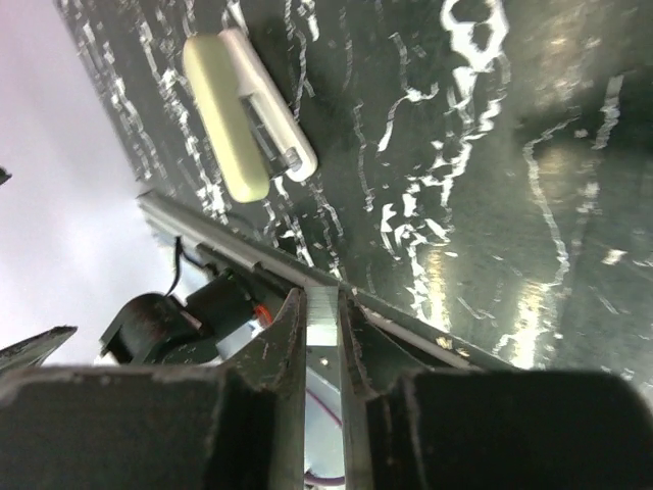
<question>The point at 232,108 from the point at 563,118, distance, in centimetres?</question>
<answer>approx. 17.4 cm</answer>
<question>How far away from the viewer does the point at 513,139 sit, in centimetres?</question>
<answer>approx. 16.3 cm</answer>
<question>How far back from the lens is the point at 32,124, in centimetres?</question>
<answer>approx. 51.5 cm</answer>
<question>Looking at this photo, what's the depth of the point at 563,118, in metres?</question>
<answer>approx. 0.146 m</answer>
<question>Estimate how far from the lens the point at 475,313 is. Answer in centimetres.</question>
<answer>approx. 23.0 cm</answer>
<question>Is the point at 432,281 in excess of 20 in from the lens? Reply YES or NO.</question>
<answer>NO</answer>
